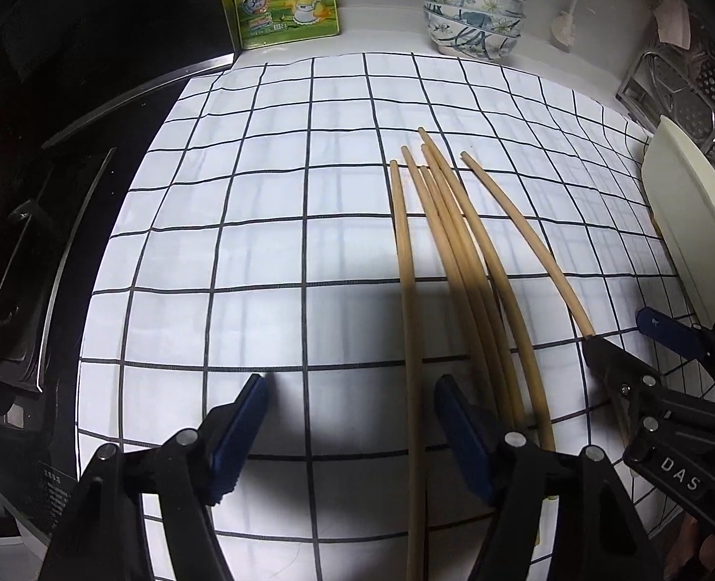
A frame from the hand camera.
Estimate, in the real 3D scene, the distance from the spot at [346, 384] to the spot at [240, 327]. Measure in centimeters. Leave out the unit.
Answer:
5.5
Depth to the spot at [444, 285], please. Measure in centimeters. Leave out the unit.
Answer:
14.2
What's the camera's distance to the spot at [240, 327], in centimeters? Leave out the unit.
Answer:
13.0
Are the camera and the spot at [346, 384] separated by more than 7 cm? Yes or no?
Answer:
Yes
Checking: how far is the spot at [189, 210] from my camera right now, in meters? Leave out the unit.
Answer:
0.155
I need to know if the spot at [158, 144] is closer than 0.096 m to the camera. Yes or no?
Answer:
No
